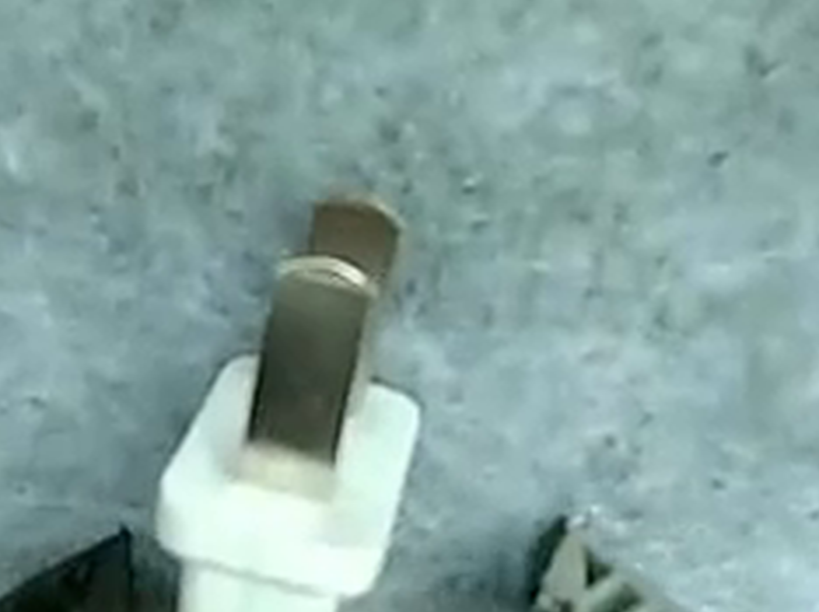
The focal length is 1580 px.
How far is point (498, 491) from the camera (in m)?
0.119
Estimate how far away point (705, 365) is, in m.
0.114
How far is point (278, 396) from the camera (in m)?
0.098
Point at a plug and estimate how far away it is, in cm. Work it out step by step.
Position in the image: (281, 480)
Edge pixels: (159, 493), (369, 589)
Size in pixels = √((369 - 159)² + (589 - 493)²) = 231 px
Physical size ≈ 1.5 cm
Depth = focal length × physical size / size in pixels = 1580 × 1.5 / 231 = 10.3 cm
